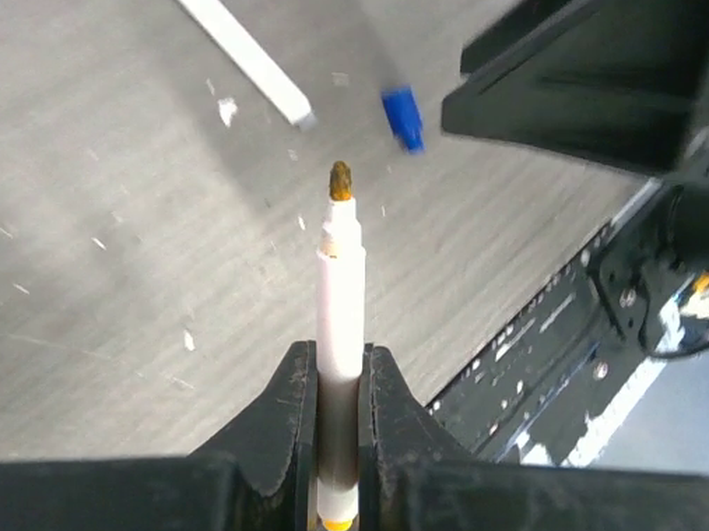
- Tell me the distance from the viewpoint to the point at (x=698, y=88).
(A) 174 millimeters
(B) 120 millimeters
- A
- Okay, the point at (x=341, y=190) versus the point at (x=18, y=118): which one's closer to the camera?
(A) the point at (x=18, y=118)
(B) the point at (x=341, y=190)
- B
- camera to the point at (x=602, y=426) distance pls
(A) 108 millimeters
(B) 214 millimeters
(C) 424 millimeters
(D) 838 millimeters
- C
- Range to the point at (x=95, y=277)?
(A) 352 millimeters
(B) 249 millimeters
(C) 177 millimeters
- B
- Going by depth from the camera, is the point at (x=427, y=116) the nearer one relative to the point at (x=228, y=48)?
(A) Yes
(B) No
- B
- Quick check: how far is the point at (x=698, y=88) from the point at (x=341, y=190)?
(A) 184 millimeters
(B) 128 millimeters
(C) 265 millimeters
(D) 381 millimeters
- B
